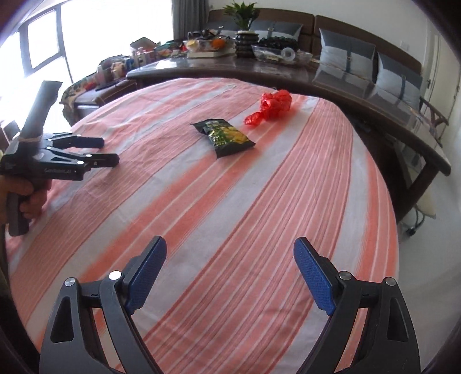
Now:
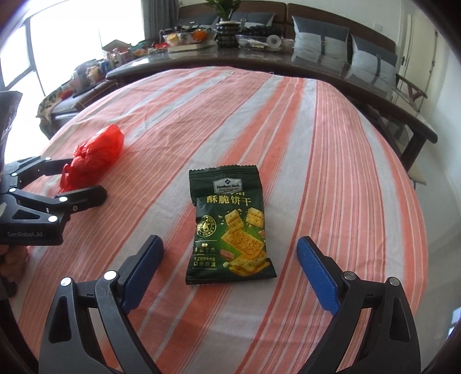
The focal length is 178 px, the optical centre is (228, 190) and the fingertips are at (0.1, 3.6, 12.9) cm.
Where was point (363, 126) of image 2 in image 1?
[354, 152]
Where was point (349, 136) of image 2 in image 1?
[326, 164]
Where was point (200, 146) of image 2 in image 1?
[167, 164]
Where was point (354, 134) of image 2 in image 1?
[334, 162]
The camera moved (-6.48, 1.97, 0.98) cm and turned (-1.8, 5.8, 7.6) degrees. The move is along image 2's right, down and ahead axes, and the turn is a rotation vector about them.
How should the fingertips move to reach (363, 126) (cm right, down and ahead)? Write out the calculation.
Match in image 1: (354, 152)
Lens distortion: too large to triangulate
Estimated depth ≈ 20.5 cm
Right of the camera ≈ 21.0 cm
Down from the camera ≈ -10.0 cm
Offset = (right, down, depth) − fingertips = (21.0, -10.0, 20.5) − (0.1, 3.6, 12.9) = (20.9, -13.6, 7.6) cm
Between the fingers? no
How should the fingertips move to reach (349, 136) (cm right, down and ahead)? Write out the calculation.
Match in image 1: (326, 164)
Lens distortion: too large to triangulate
Estimated depth ≈ 18.4 cm
Right of the camera ≈ 15.6 cm
Down from the camera ≈ -7.0 cm
Offset = (right, down, depth) − fingertips = (15.6, -7.0, 18.4) − (0.1, 3.6, 12.9) = (15.5, -10.6, 5.5) cm
Between the fingers? no
